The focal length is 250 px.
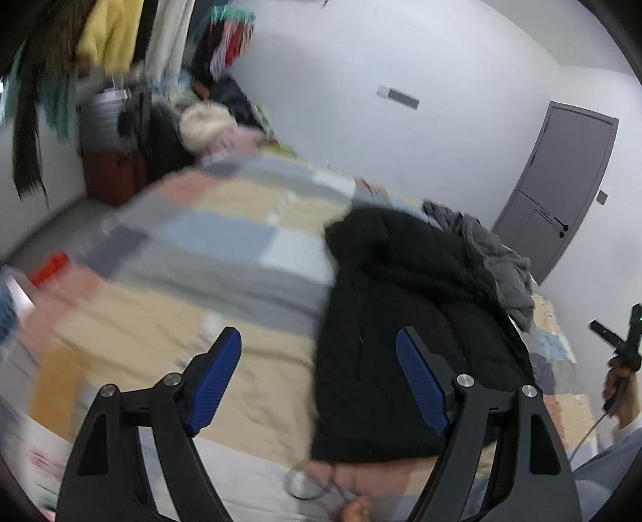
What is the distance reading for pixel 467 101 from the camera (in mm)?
1394

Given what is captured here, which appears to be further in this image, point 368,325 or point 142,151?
point 142,151

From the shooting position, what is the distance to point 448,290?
19.35 inches

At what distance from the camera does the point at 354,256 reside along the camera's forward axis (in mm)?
489

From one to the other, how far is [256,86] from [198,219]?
1.64 meters

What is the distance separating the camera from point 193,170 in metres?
0.75

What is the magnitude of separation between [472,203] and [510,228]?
1.432 feet

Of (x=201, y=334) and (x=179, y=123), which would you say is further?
(x=179, y=123)

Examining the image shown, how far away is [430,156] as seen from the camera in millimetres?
1751

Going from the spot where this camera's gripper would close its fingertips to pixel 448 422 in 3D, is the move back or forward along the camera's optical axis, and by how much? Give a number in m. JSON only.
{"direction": "back", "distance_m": 0.072}

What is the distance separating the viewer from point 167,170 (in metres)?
1.38

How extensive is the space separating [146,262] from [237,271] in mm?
190

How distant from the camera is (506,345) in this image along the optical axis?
451 mm

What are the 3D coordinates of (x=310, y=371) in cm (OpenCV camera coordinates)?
(-1.3, 16.2, 35.5)

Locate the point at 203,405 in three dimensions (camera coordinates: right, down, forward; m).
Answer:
(-0.039, 0.048, 0.068)

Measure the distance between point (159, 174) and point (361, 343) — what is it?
1693 millimetres

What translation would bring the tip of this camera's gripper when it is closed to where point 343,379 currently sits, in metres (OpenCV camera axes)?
(0.034, 0.122, 0.184)

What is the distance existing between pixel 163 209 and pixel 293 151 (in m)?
1.39

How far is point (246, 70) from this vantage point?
144.6cm

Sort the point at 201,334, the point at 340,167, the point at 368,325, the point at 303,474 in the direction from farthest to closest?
the point at 340,167
the point at 368,325
the point at 201,334
the point at 303,474

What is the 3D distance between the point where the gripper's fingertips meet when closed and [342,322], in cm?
26.3

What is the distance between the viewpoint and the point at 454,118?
4.950ft

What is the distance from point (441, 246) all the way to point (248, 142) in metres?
1.47

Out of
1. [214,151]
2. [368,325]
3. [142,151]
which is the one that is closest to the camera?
[368,325]

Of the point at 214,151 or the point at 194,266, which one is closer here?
the point at 194,266

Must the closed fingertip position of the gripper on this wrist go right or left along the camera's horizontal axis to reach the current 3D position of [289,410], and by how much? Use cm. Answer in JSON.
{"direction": "left", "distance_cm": 4.0}

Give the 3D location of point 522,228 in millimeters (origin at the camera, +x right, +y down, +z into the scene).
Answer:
(1726, -312, 1552)
